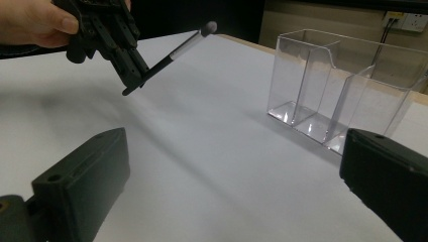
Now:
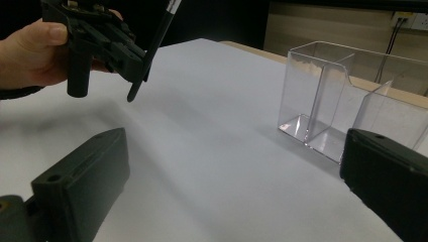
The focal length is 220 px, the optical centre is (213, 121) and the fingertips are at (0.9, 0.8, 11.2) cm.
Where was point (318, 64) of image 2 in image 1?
[304, 49]
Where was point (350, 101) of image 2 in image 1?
[334, 83]
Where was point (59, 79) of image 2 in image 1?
[59, 42]
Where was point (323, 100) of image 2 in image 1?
[309, 84]
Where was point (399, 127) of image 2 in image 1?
[377, 107]
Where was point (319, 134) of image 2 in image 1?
[306, 119]
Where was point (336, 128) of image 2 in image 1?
[322, 114]
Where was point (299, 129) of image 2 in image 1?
[287, 114]
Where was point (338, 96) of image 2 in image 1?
[323, 79]
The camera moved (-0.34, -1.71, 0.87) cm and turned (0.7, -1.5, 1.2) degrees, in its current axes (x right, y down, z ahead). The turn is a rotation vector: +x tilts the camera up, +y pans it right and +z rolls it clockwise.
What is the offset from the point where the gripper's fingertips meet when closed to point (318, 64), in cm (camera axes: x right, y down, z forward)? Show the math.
Match in image 1: (304, 49)
Lens distortion: small
Corrected for the turn = (304, 49) rotated by (-0.7, 1.5, -1.2) degrees = (309, 49)
Parallax in y = 49 - 64 = -15 px
Pixels from centre = 49 - 121 = -72 px
Depth = (focal length * move down - pixels from centre * move ahead) / parallax = (220 * (-1.71) - (-72) * 0.87) / (-15) = (-376.2 - (-62.64)) / (-15) = -313.56 / (-15) = 20.9 cm
Right of the camera: about 10.1 cm
Down from the camera: about -5.5 cm
From the fingertips = (right, down, depth) - fingertips = (10.1, -5.5, 20.9) - (0.9, 0.8, 11.2) = (9.2, -6.3, 9.7) cm
Between the fingers? no
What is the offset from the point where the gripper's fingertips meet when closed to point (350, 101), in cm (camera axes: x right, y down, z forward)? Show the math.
Match in image 1: (334, 83)
Lens distortion: small
Corrected for the turn = (334, 83) rotated by (-0.7, 1.5, -1.2) degrees = (341, 83)
Parallax in y = 83 - 101 = -18 px
Pixels from centre = 83 - 121 = -38 px
Depth = (focal length * move down - pixels from centre * move ahead) / parallax = (220 * (-1.71) - (-38) * 0.87) / (-18) = (-376.2 - (-33.06)) / (-18) = -343.14 / (-18) = 19.1 cm
Right of the camera: about 12.1 cm
Down from the camera: about -1.8 cm
From the fingertips = (right, down, depth) - fingertips = (12.1, -1.8, 19.1) - (0.9, 0.8, 11.2) = (11.2, -2.6, 7.9) cm
Between the fingers? no
